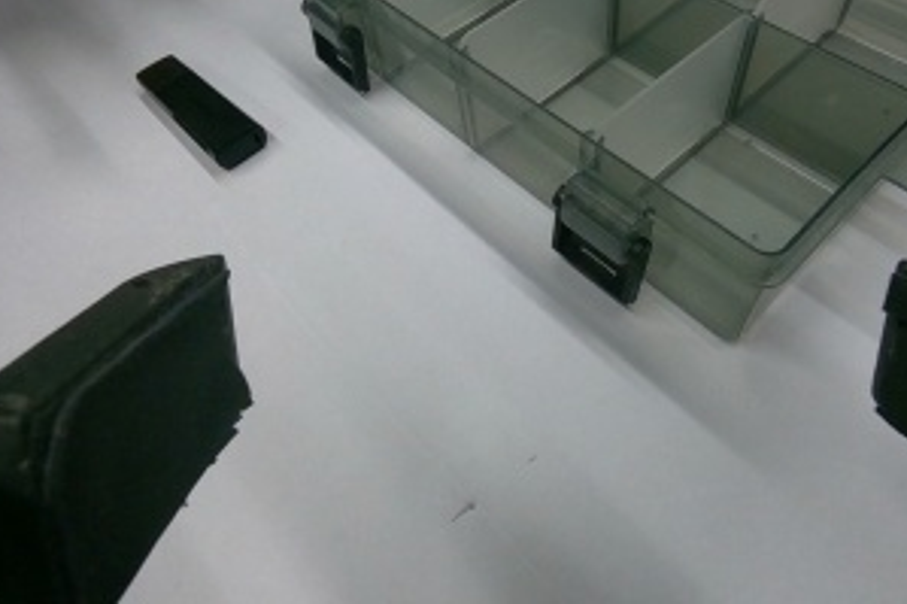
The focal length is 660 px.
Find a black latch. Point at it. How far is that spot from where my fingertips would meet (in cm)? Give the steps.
Where the fingertips would meet: at (551, 277), depth: about 11.2 cm
Black latch: at (602, 223), depth: about 15.3 cm
Forward = object depth - fingertip depth = 15.3 - 11.2 = 4.1 cm
Right of the fingertips: about 1.5 cm
Down from the fingertips: about -1.0 cm
Straight-line distance = sqrt(forward^2 + right^2 + down^2) = sqrt(4.1^2 + 1.5^2 + (-1.0)^2) = 4.5 cm
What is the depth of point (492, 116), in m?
0.180
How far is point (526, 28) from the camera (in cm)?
19.1
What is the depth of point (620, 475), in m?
0.148
